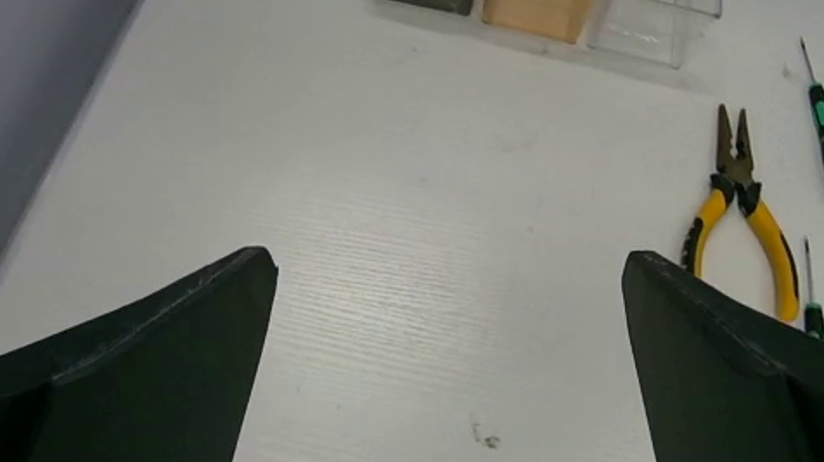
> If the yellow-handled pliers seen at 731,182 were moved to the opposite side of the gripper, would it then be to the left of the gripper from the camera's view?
yes
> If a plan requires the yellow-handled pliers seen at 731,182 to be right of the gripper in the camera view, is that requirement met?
yes
